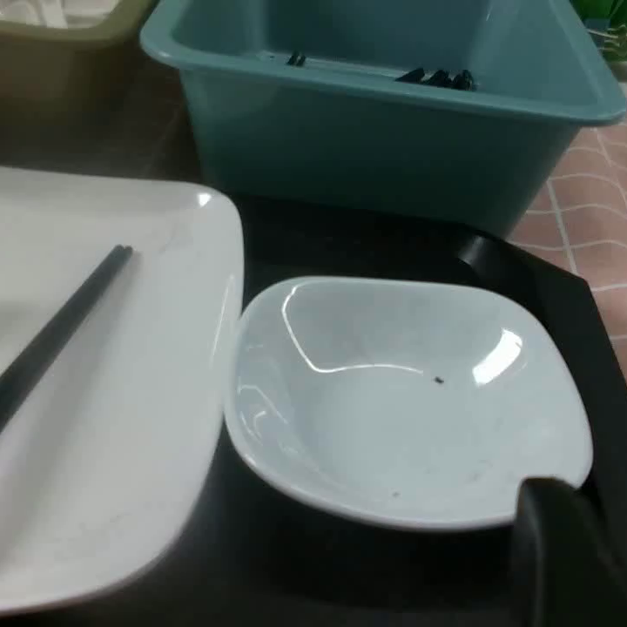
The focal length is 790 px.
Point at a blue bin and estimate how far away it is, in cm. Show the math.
Pixel: (372, 139)
Endpoints: (191, 118), (621, 118)
Apparent size = 621 − 191 = 430 px
Actual size ≈ 19.4 cm
Depth = focal length × actual size ÷ apparent size = 790 × 19.4 ÷ 430 = 35.6 cm
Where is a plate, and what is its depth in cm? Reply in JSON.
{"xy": [126, 419], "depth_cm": 29.4}
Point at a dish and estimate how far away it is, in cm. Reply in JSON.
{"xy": [406, 391], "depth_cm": 31.8}
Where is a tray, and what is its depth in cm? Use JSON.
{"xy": [602, 348], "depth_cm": 31.8}
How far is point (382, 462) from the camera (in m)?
0.286
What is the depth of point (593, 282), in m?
0.397
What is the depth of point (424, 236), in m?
0.397
